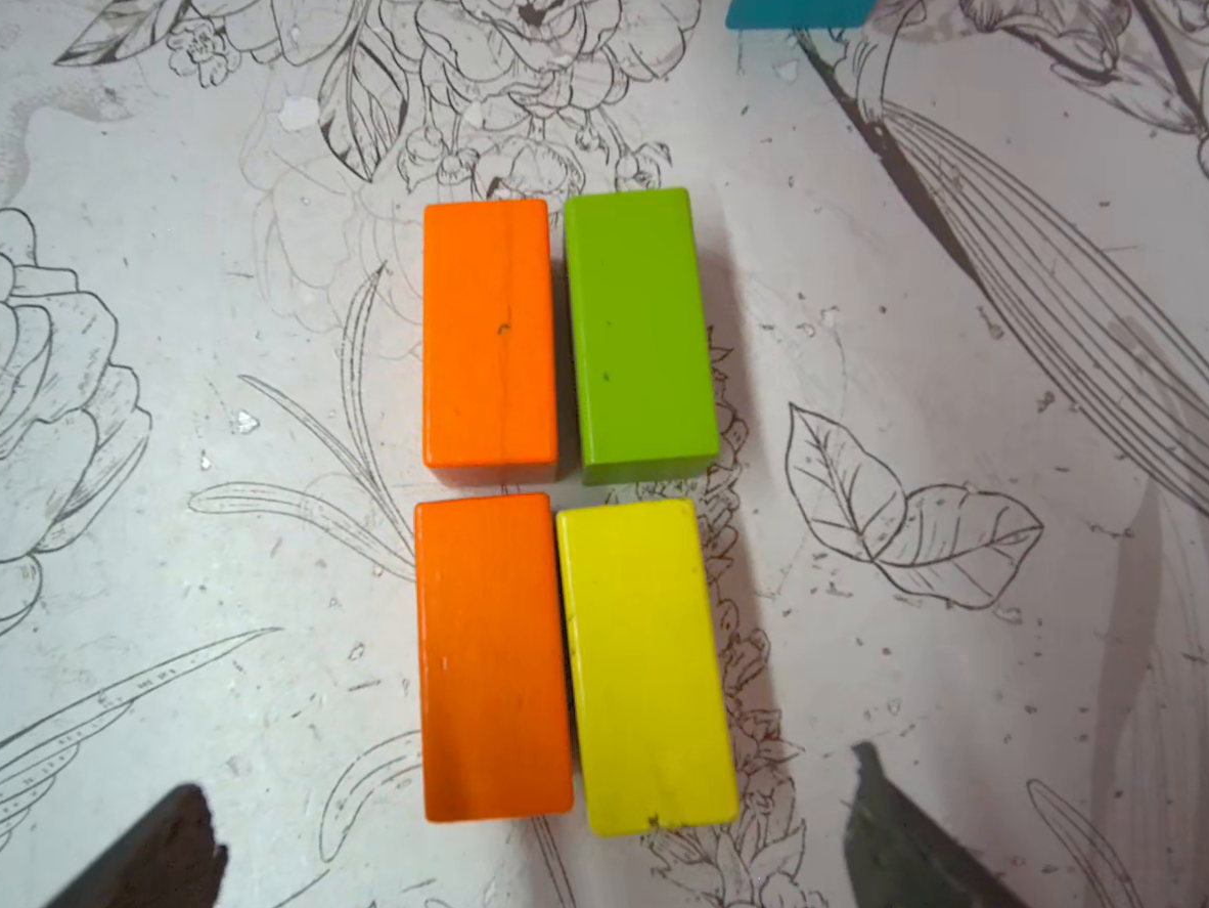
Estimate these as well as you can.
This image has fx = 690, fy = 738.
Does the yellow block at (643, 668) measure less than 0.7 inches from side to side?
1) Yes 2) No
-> 2)
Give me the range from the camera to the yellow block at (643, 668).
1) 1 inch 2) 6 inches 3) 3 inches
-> 2)
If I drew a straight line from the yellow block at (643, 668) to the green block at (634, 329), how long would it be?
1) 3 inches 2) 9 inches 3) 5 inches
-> 1)
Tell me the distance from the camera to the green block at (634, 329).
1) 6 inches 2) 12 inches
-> 1)
